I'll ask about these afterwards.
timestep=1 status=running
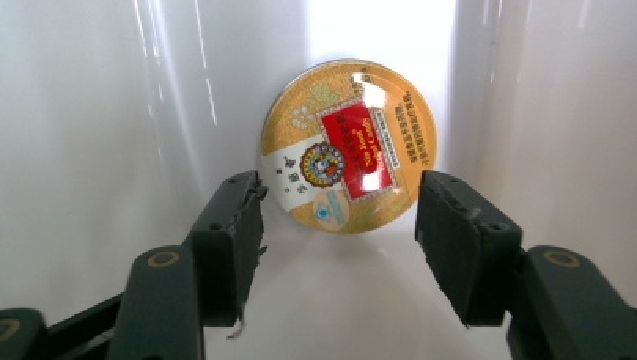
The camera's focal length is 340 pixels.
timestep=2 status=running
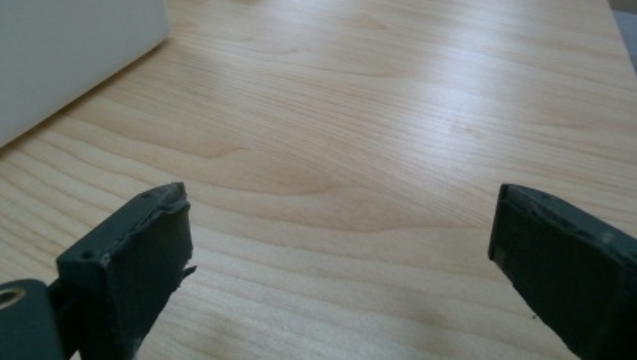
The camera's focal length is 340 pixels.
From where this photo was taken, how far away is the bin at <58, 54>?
15.7 cm.

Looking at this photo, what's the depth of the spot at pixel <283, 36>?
23.8 cm.

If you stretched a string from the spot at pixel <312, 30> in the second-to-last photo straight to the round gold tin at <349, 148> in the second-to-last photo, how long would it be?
5.3 cm.

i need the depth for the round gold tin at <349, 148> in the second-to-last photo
13.3 cm.

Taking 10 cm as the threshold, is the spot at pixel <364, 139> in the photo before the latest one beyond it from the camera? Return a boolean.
True

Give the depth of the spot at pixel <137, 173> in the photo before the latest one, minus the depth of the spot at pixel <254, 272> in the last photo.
3.3 cm.

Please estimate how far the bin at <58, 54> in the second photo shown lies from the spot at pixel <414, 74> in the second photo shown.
19.2 cm.

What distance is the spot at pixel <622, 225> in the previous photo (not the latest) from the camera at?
18.9 cm.

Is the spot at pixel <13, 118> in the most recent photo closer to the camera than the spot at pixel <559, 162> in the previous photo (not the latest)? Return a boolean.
True

